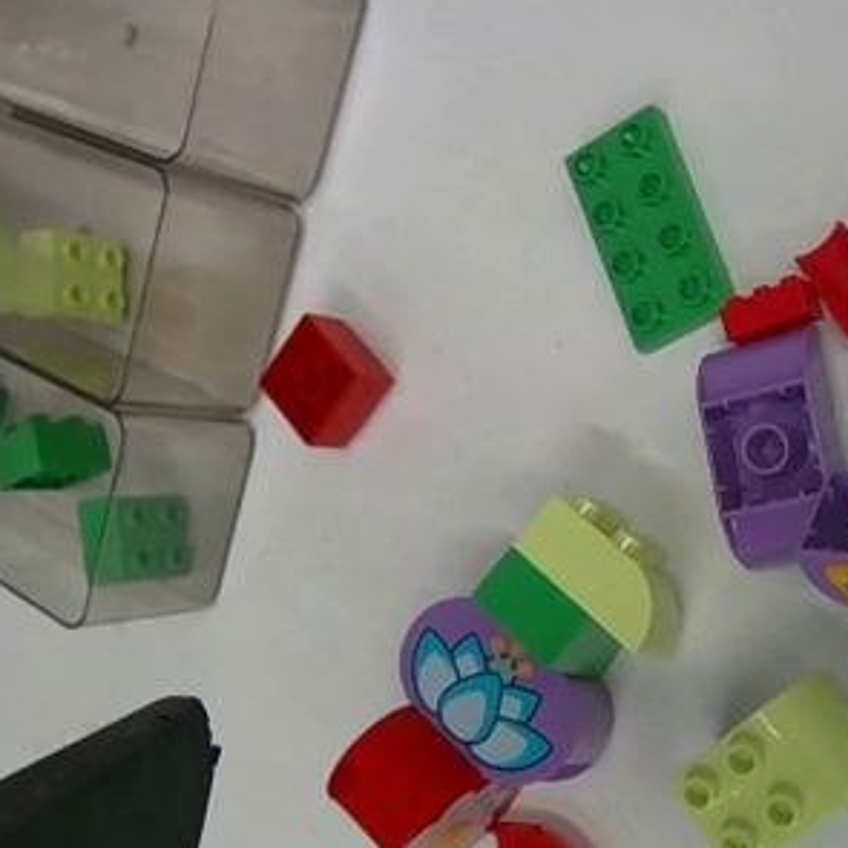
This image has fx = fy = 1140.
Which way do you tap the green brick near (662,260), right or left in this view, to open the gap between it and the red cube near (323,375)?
Right
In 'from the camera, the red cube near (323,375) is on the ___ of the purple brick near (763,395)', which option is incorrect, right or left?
Right
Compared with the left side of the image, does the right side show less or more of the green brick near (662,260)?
More
